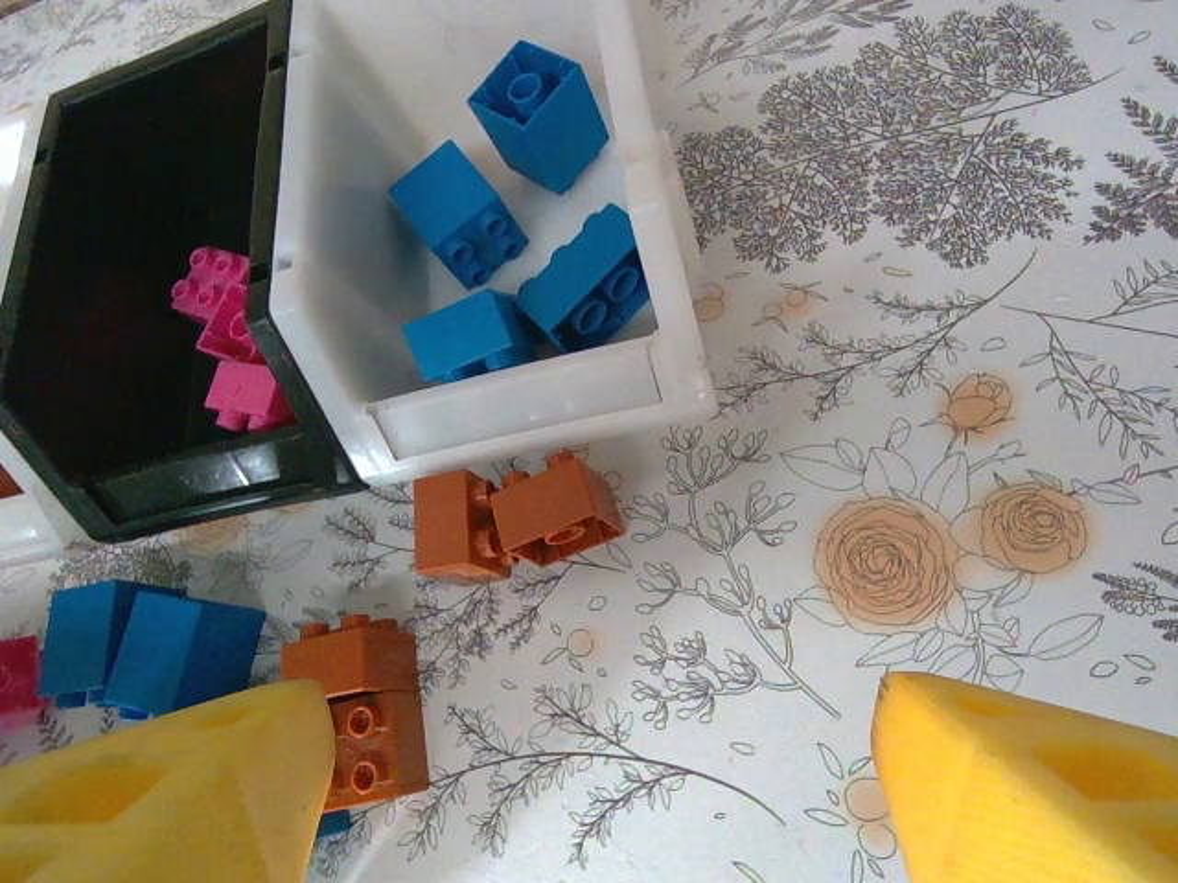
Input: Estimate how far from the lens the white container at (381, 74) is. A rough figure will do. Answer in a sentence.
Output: It's roughly 28 centimeters from the lens.
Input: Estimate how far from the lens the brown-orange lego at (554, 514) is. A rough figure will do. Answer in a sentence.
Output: It's roughly 22 centimeters from the lens.
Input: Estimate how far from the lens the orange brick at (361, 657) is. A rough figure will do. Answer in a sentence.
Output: It's roughly 22 centimeters from the lens.
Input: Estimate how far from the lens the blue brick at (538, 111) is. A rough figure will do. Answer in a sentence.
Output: It's roughly 25 centimeters from the lens.
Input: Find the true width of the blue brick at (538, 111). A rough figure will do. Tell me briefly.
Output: About 5 centimeters.
